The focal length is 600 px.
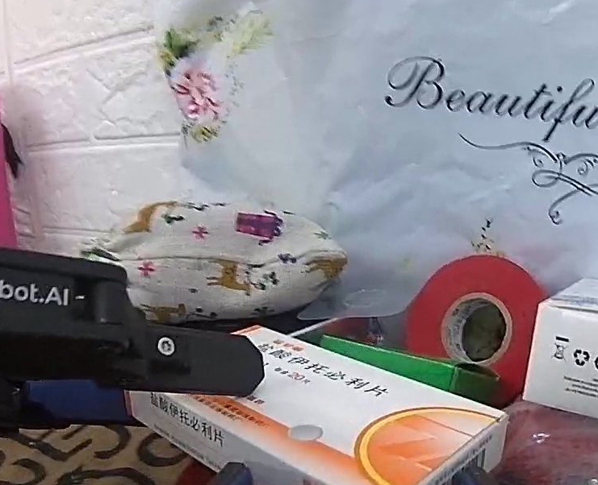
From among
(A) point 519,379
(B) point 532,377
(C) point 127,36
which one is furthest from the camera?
(C) point 127,36

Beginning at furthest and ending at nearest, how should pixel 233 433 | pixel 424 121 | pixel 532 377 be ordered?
pixel 424 121 → pixel 532 377 → pixel 233 433

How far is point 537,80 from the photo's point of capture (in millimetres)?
248

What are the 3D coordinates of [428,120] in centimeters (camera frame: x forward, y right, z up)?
(28.3, 6.1, 6.0)

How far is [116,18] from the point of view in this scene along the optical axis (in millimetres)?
396

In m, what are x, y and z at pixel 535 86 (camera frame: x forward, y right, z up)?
(0.250, 0.103, 0.073)

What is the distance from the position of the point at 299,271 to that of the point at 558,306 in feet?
0.49

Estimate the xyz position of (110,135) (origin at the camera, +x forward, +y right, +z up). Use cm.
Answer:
(43.2, -14.0, 8.2)

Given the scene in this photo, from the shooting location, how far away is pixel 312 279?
0.962ft

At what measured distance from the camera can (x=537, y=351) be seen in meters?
0.17

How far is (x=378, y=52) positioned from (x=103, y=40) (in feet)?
0.74

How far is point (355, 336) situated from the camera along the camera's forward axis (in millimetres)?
281

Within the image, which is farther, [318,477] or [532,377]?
[532,377]

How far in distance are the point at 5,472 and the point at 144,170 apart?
239mm

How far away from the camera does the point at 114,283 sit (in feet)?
0.41

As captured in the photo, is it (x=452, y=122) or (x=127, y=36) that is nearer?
(x=452, y=122)

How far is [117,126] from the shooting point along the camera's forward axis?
0.42 m

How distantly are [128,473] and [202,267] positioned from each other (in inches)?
4.19

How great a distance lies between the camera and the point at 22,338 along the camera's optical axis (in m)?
0.11

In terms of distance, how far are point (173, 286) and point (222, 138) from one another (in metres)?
0.10

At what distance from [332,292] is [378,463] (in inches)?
7.17

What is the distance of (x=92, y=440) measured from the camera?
10.48 inches

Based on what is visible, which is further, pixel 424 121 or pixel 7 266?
pixel 424 121
